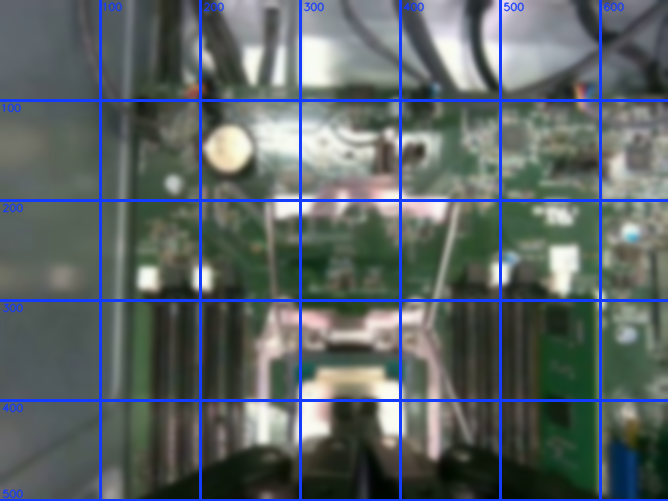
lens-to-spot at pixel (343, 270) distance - 17.6 centimeters
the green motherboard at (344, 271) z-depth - 17.6 centimeters
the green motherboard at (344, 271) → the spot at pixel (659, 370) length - 14.3 centimeters
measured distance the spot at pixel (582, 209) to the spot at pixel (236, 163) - 15.2 centimeters
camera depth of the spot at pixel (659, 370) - 17.8 centimeters
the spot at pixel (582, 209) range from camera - 18.2 centimeters
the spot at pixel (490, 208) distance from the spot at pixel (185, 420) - 15.6 centimeters
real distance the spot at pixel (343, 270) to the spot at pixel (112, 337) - 9.6 centimeters
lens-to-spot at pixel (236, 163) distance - 17.0 centimeters
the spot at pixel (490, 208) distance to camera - 18.0 centimeters
